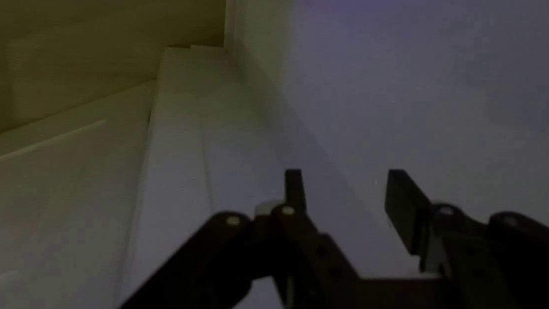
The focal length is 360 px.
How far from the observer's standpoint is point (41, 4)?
3.613ft

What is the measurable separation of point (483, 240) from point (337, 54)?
1.240ft

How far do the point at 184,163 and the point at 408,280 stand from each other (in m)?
0.47

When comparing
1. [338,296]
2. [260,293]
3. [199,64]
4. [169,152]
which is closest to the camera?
[338,296]

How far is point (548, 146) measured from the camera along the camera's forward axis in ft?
0.62

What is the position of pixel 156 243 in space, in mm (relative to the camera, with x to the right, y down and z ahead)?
(-122, 91, 376)

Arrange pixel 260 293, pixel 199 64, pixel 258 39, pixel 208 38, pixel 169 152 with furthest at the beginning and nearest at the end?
pixel 208 38, pixel 199 64, pixel 258 39, pixel 169 152, pixel 260 293

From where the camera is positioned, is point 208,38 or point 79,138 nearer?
point 79,138

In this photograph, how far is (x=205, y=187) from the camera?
48.4 cm

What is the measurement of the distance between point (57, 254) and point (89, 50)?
856 mm

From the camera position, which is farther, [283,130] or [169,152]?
[283,130]

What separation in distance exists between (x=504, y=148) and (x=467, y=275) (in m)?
0.16

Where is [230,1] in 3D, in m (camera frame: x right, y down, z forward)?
(-0.145, -0.504, 1.203)

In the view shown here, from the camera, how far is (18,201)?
74.9 centimetres

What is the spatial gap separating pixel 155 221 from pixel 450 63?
0.33 m

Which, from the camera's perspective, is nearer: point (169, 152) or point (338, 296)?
point (338, 296)

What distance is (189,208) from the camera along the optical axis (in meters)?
0.44

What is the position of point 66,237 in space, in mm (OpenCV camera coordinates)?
(-329, 131, 580)

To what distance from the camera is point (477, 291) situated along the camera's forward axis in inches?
3.12

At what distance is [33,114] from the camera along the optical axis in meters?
1.25

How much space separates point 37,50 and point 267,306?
120.4cm

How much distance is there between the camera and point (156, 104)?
0.73 meters

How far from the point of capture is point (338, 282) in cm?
8.4
